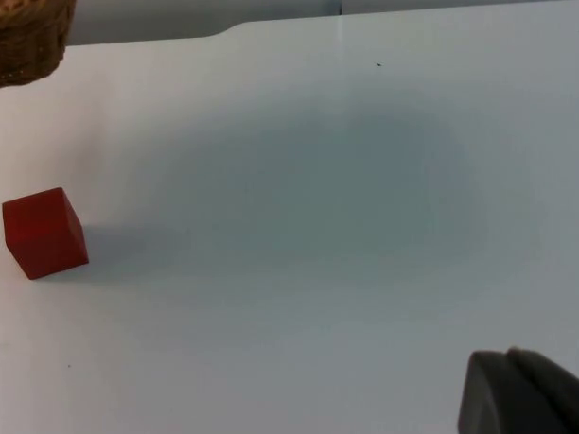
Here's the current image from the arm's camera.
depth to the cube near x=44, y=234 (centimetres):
46
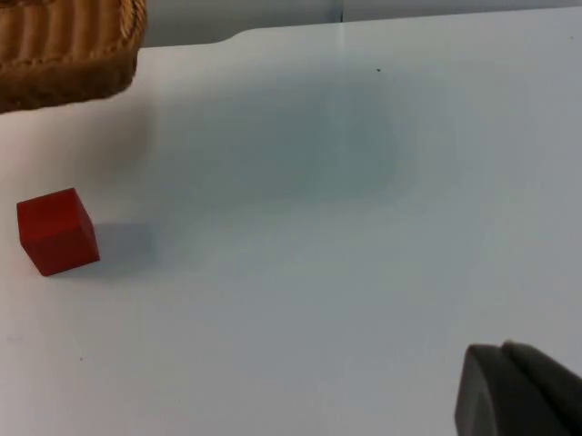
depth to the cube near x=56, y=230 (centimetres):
46
